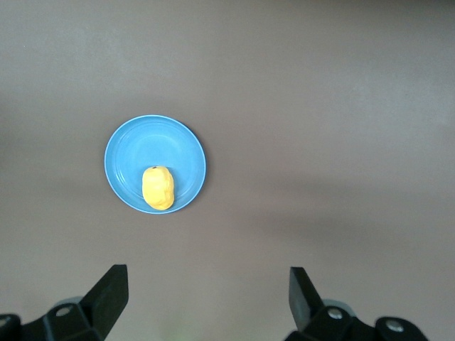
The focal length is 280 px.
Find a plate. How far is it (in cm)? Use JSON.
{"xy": [142, 146], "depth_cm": 54.8}
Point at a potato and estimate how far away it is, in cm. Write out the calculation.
Position in the image: (158, 189)
Opposite edges: (158, 166), (158, 209)
Size in pixels = 209 - 166 = 43 px
Actual size ≈ 8.6 cm
Depth = focal length * actual size / size in pixels = 280 * 8.6 / 43 = 56.0 cm
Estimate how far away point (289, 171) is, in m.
0.57
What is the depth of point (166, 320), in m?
0.64
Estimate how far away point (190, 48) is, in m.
0.51
